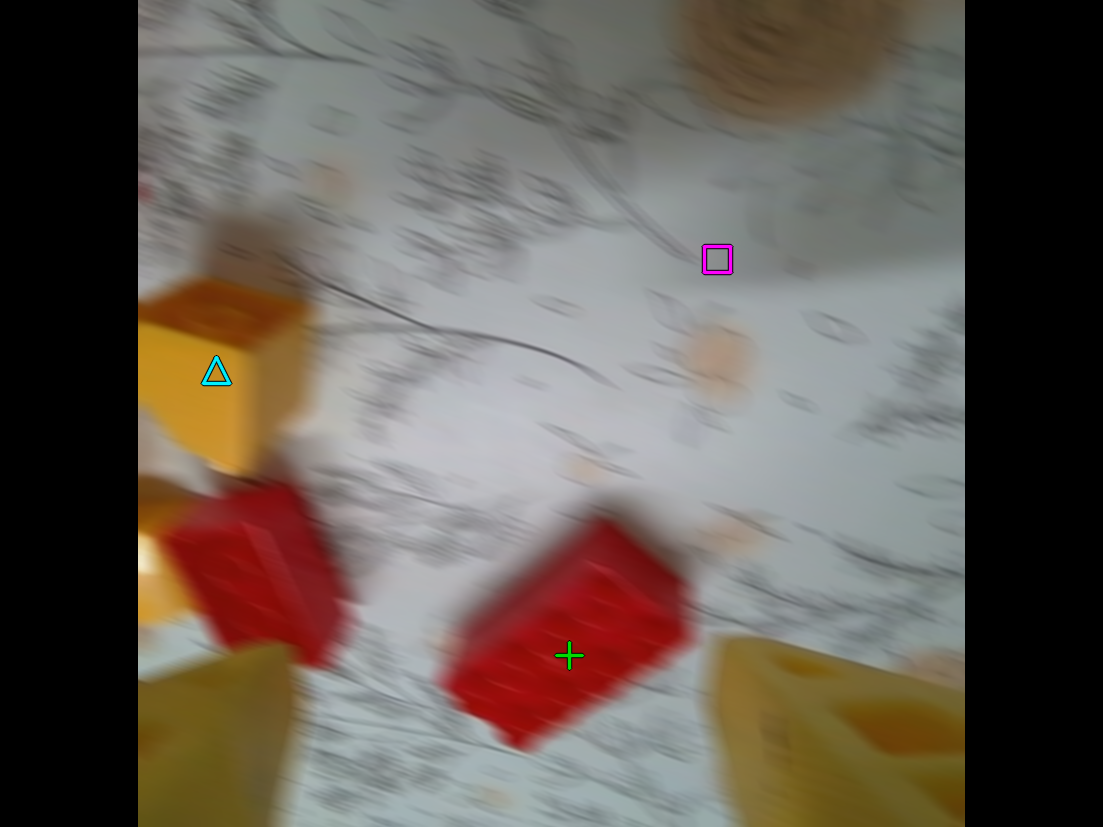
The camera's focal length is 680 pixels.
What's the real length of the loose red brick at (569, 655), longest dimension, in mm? 64 mm
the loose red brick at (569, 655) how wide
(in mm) 36 mm
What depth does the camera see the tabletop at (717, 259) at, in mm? 138 mm
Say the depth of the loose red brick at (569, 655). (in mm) 164 mm
